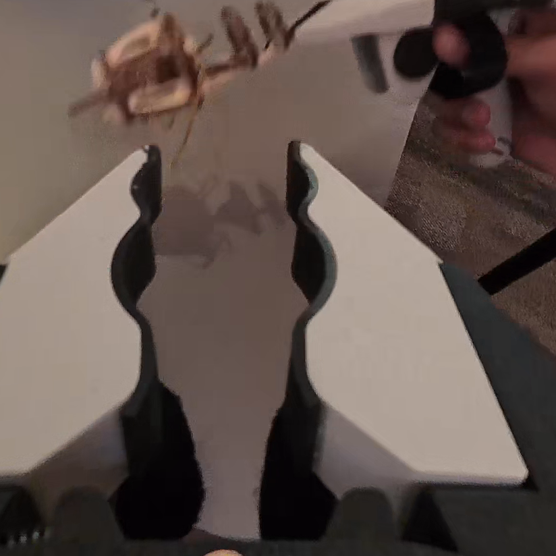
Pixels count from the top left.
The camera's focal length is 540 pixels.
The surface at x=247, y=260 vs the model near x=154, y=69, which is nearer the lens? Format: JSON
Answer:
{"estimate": "model near x=154, y=69"}
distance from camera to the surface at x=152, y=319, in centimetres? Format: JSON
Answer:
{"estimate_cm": 28.1}
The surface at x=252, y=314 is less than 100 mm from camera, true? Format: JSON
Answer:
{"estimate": false}
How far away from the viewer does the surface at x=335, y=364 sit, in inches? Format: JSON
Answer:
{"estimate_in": 3.1}
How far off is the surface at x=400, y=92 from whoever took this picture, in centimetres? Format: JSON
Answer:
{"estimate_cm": 27.6}
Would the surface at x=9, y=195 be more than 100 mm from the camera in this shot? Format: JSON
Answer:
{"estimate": true}
